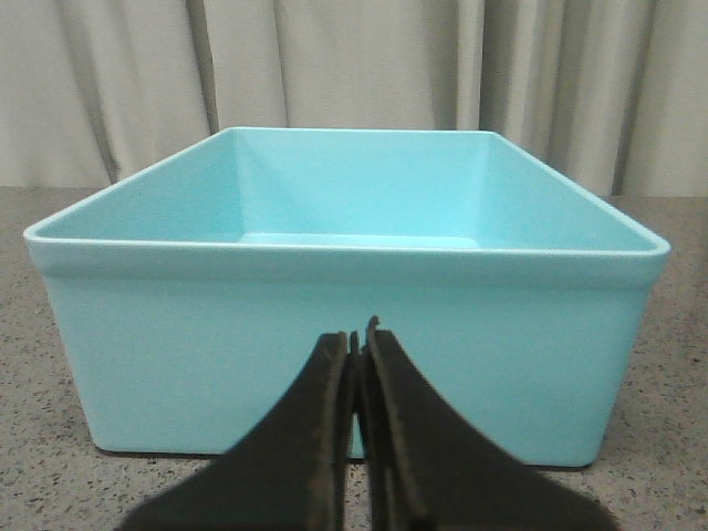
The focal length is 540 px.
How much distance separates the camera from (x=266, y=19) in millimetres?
616

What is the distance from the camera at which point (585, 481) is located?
22.4 centimetres

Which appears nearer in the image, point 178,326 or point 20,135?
point 178,326

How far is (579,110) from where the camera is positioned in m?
0.679

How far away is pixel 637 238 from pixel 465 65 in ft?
1.581

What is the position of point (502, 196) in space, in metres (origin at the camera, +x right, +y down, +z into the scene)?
(0.114, -0.034, 0.417)

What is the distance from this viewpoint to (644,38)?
2.151 ft

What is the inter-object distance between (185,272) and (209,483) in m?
0.143

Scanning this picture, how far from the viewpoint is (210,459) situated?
23.5 cm

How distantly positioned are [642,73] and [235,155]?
1.679 feet

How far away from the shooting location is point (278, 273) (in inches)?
7.69

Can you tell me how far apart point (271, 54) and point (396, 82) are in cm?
14.9

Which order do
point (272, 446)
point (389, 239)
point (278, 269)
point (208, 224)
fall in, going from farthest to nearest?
point (389, 239) > point (208, 224) > point (278, 269) > point (272, 446)

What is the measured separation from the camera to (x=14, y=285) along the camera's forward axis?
40.5cm

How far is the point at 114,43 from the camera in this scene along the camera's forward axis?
638 millimetres

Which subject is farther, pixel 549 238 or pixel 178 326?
pixel 549 238

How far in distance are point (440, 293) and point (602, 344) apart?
6.3 centimetres

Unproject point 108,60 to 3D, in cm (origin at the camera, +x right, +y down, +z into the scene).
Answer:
(-28.9, -21.3, 64.3)

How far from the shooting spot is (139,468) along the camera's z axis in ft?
0.752

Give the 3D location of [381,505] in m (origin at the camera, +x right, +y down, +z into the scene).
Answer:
(0.004, 0.044, 0.091)

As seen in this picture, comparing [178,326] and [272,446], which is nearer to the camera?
[272,446]

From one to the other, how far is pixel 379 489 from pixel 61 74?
0.692 m

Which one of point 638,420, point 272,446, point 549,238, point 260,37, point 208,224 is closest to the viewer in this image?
point 272,446
